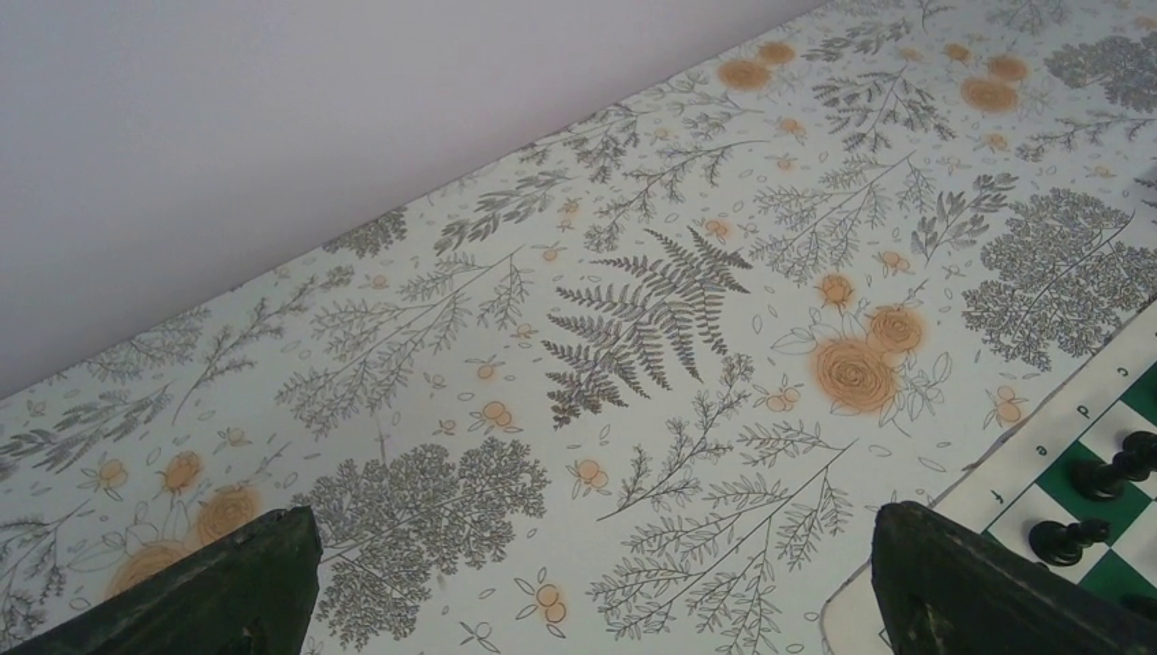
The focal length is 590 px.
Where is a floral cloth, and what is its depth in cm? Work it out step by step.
Location: (596, 385)
Edges: (153, 328), (1119, 325)
Apparent size = √((1119 - 153)² + (328 - 325)²) = 966 px
Actual size ≈ 55.9 cm
Depth = focal length × actual size / apparent size = 590 × 55.9 / 966 = 34.1 cm
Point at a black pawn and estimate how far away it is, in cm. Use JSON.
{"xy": [1058, 542], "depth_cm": 26.0}
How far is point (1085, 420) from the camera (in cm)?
29.7
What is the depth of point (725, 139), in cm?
42.0
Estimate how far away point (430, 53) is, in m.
0.357
